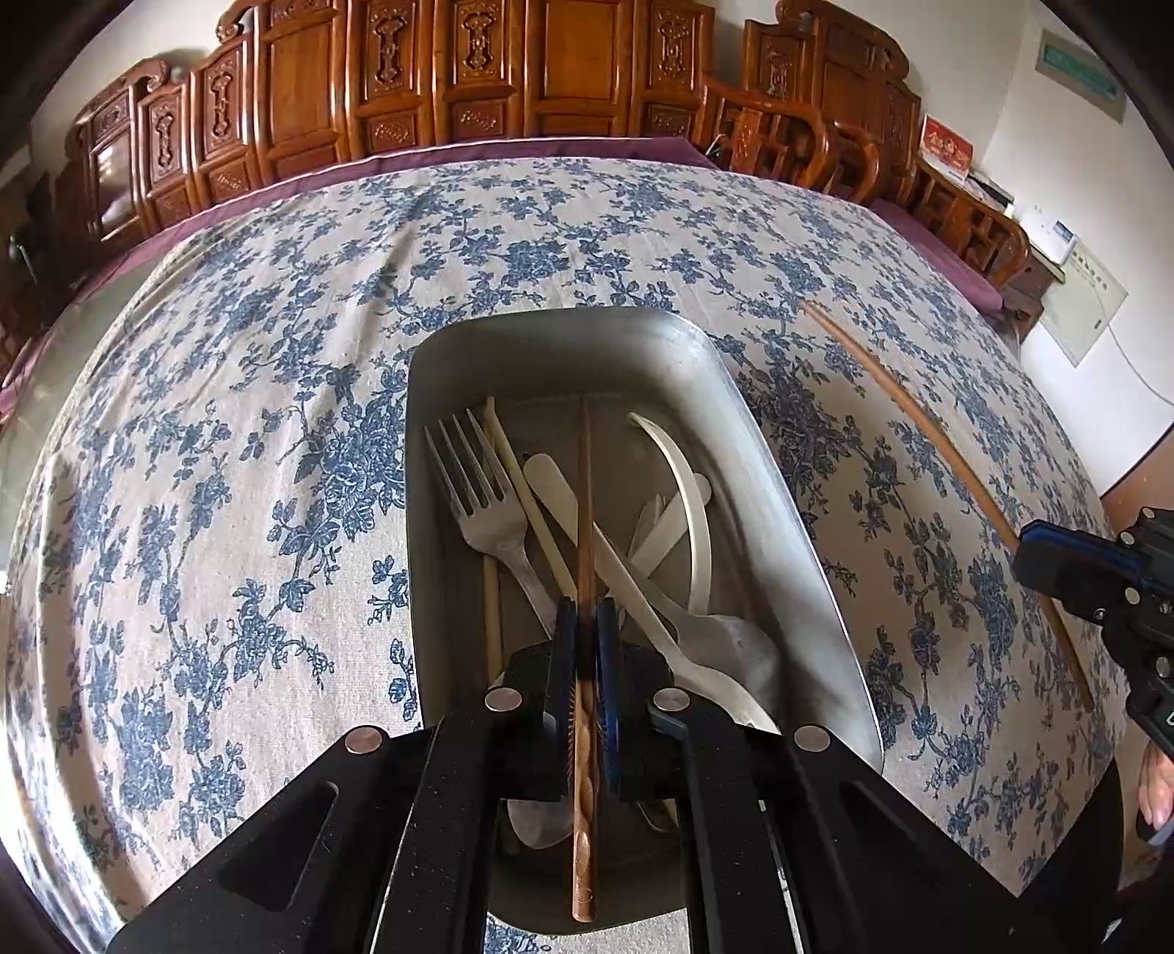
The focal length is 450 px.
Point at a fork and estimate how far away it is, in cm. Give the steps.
Position in the image: (495, 525)
Opposite edges: (466, 541), (524, 515)
Size in the image = √((524 − 466)² + (541 − 515)²) = 64 px
True size ≈ 2.6 cm
Depth = focal length × true size ÷ size in the image = 450 × 2.6 ÷ 64 = 18.3 cm
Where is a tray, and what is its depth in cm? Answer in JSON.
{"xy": [650, 362], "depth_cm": 20.5}
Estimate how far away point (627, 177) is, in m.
0.42
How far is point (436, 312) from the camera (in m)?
0.26
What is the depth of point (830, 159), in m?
0.52
